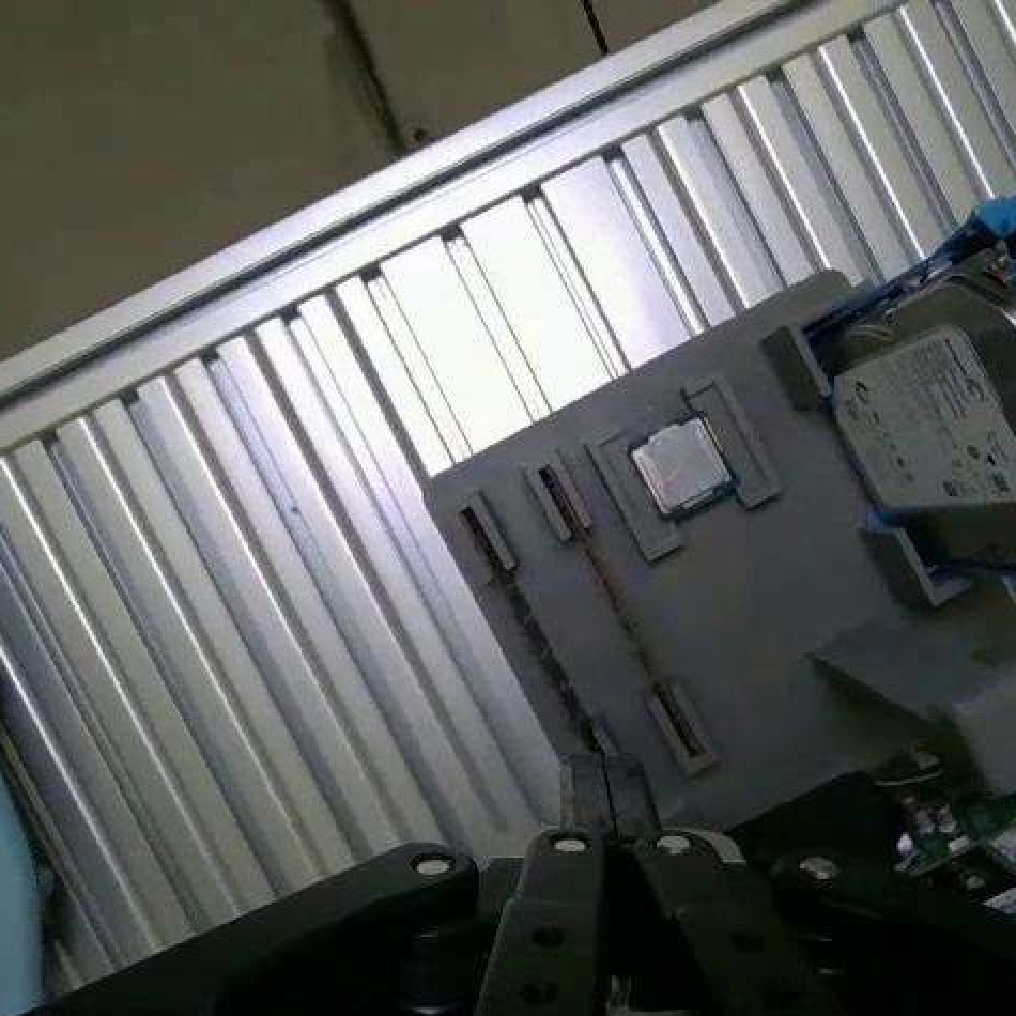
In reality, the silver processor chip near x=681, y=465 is 1.3 inches wide.
